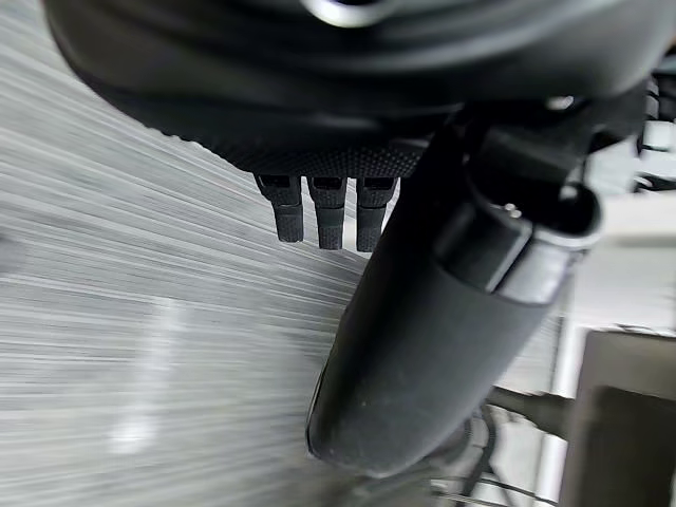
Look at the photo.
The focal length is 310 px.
In camera coordinates, the spot at pixel (153, 231) has a depth of 576 millimetres.
The camera is separated from the spot at pixel (129, 145) by 542 millimetres.
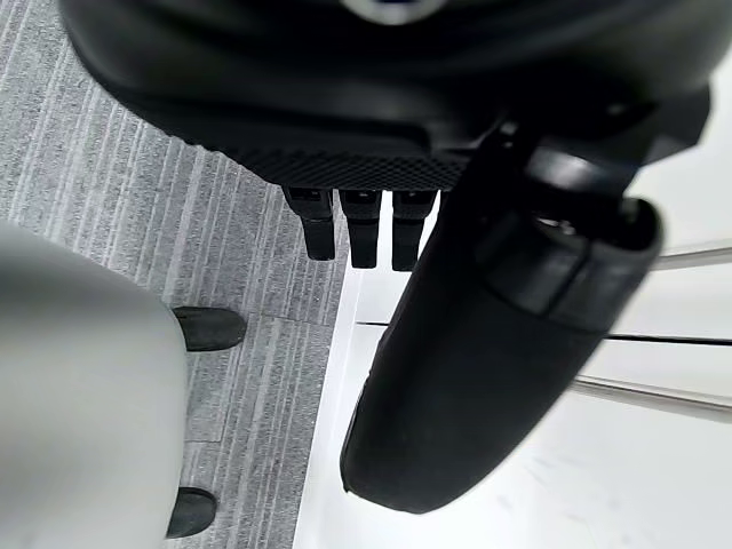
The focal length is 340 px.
In camera coordinates, the spot at pixel (486, 420) has a depth of 53 millimetres.
The camera is separated from the spot at pixel (281, 235) by 604 millimetres.
